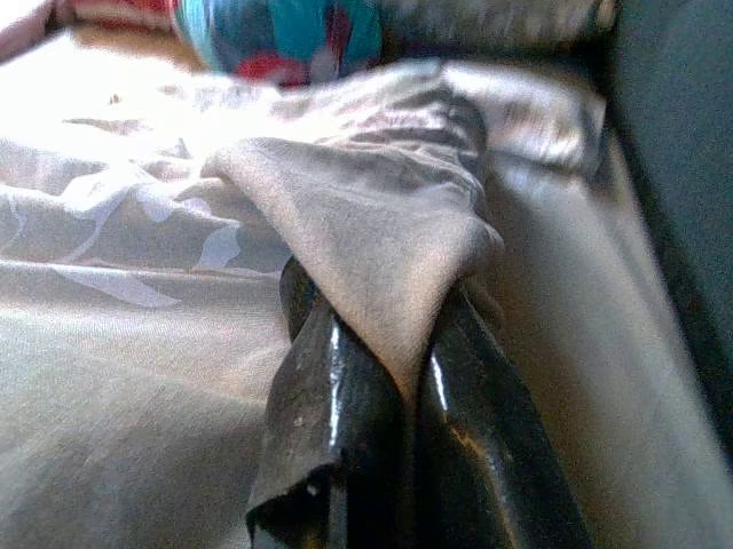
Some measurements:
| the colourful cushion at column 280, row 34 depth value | 0.499 m |
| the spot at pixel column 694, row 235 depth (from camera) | 0.341 m |
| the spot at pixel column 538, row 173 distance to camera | 0.456 m |
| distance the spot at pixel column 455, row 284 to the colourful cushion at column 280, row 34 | 0.517 m |
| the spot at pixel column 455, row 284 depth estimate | 0.064 m |
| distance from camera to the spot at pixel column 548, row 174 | 0.456 m |
